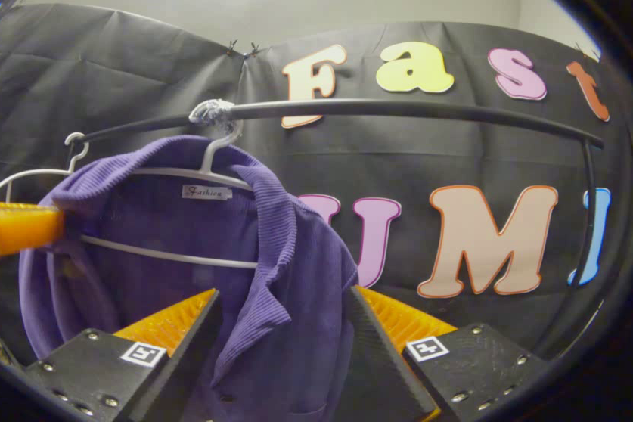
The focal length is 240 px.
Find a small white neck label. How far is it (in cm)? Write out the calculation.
Position in the image: (194, 192)
Edge pixels: (182, 191), (231, 194)
Size in the image = √((231 - 182)² + (194 - 191)²) = 49 px
Physical size ≈ 5.2 cm
Depth = focal length × physical size / size in the image = 240 × 5.2 / 49 = 25.5 cm
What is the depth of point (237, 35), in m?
1.009
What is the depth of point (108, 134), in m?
0.303
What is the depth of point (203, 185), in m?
0.241
